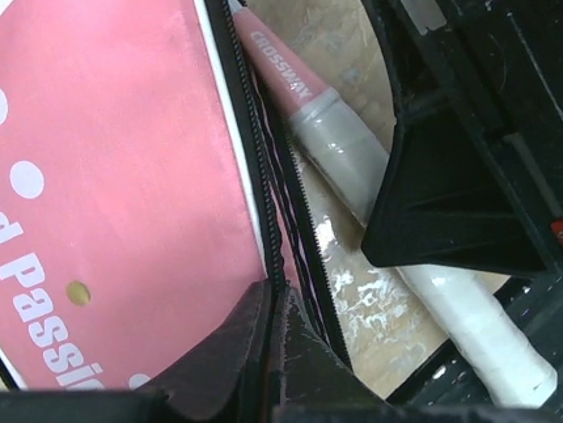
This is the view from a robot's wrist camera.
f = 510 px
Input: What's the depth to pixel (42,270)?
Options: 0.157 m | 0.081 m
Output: 0.157 m
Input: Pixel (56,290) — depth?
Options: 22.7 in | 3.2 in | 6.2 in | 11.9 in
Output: 6.2 in
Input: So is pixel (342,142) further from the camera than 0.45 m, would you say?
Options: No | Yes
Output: No
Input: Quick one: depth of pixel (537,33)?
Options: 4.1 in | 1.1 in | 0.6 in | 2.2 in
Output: 4.1 in
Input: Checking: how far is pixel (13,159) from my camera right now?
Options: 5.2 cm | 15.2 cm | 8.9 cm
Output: 15.2 cm
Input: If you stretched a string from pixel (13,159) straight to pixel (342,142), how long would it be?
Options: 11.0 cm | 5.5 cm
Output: 11.0 cm
